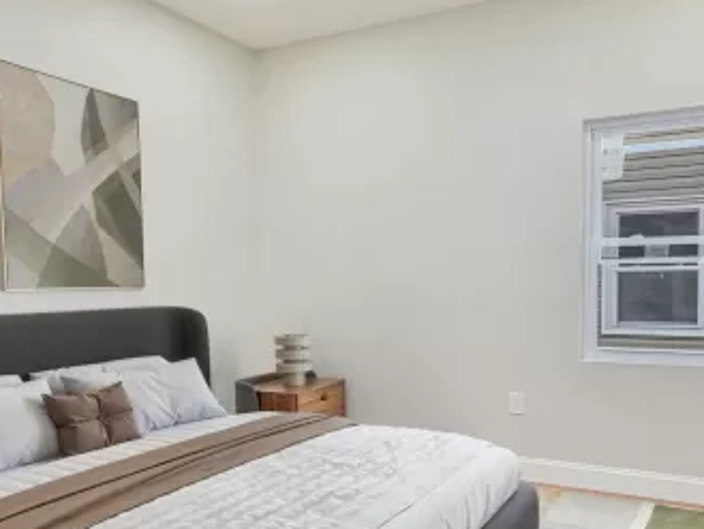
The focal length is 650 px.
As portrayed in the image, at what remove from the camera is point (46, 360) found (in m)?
3.19

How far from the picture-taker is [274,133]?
4.72 m

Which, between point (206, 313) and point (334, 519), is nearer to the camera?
point (334, 519)

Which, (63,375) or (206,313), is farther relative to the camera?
(206,313)

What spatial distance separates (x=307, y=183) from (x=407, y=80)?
972mm

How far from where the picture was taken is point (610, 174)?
364 cm

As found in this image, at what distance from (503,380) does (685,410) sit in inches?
39.9

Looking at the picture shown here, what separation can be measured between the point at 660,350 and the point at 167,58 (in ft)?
10.9

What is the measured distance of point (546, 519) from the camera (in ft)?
10.2

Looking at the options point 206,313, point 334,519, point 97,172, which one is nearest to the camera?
point 334,519

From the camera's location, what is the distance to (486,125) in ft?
12.9

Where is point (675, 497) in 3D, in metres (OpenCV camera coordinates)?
(1.73, 1.24, 3.29)

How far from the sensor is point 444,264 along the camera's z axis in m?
4.07

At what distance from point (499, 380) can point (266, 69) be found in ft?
8.82

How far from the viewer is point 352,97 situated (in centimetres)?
441

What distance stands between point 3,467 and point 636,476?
119 inches

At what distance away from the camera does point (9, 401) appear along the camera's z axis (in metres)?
2.62

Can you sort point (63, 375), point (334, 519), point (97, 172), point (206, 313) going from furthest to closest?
1. point (206, 313)
2. point (97, 172)
3. point (63, 375)
4. point (334, 519)

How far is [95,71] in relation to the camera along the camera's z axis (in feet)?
12.0

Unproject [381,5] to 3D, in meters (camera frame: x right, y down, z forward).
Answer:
(0.20, -1.52, 4.01)

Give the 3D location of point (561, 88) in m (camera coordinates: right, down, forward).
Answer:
(1.20, -0.98, 3.71)

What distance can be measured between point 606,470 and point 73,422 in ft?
8.92

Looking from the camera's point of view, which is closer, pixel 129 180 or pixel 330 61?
pixel 129 180
